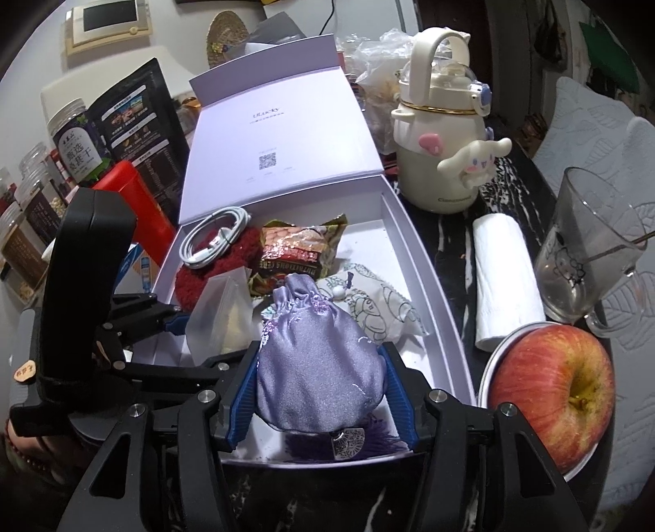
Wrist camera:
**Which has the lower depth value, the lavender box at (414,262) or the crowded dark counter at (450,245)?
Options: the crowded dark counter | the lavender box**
the lavender box

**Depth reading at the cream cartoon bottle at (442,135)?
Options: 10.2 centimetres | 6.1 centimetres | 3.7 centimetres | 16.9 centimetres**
16.9 centimetres

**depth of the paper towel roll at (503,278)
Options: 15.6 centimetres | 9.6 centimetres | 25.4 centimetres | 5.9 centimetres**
15.6 centimetres

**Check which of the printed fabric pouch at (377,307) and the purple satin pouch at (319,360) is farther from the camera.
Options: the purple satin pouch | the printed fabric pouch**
the printed fabric pouch

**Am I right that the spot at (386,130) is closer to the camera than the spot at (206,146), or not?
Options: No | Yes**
No

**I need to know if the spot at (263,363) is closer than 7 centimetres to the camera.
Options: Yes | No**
No

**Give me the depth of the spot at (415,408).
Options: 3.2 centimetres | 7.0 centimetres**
7.0 centimetres

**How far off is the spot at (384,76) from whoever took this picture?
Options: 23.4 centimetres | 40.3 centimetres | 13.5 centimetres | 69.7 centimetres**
23.4 centimetres

